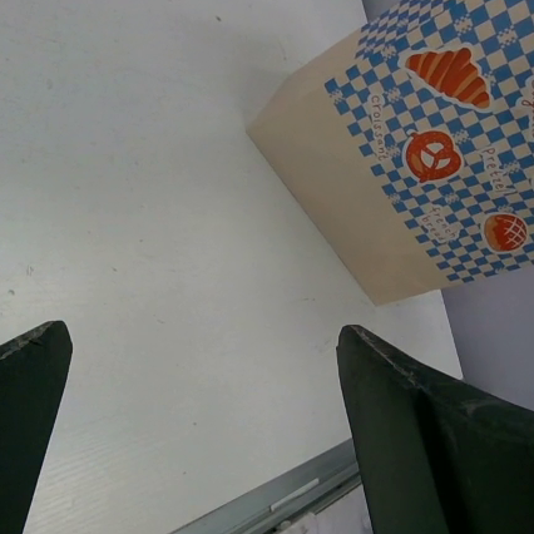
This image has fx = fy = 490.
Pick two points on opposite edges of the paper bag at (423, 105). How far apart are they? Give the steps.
Real size: about 29.1 cm
Edges: (396, 5), (470, 280)
Size in the image = sqrt((470 - 396)^2 + (280 - 5)^2) = 285 px
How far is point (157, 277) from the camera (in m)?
0.41
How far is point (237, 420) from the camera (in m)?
0.43
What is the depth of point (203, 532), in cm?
38.3
